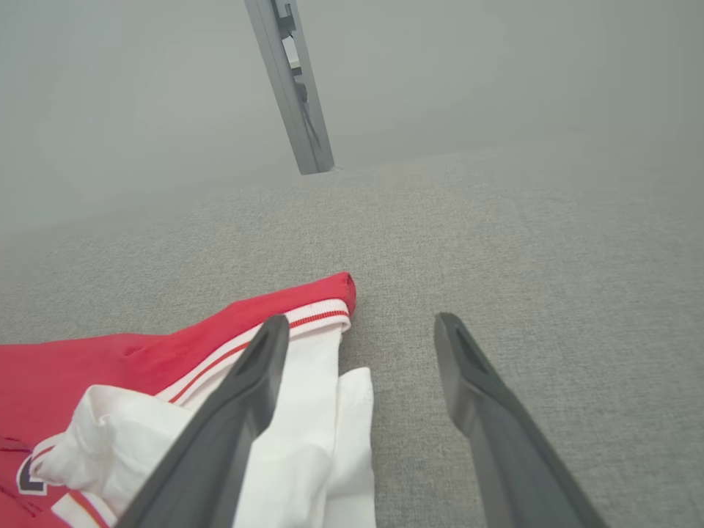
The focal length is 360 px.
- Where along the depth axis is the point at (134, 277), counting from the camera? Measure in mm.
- About 281 mm from the camera.
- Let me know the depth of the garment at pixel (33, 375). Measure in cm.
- About 20.8 cm.
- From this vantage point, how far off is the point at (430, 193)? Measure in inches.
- It's 11.5 in away.
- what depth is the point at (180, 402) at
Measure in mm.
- 161 mm or so.
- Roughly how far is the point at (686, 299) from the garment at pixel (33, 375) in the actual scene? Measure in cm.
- Around 35.2 cm.
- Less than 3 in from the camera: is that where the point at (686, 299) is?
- Nope.
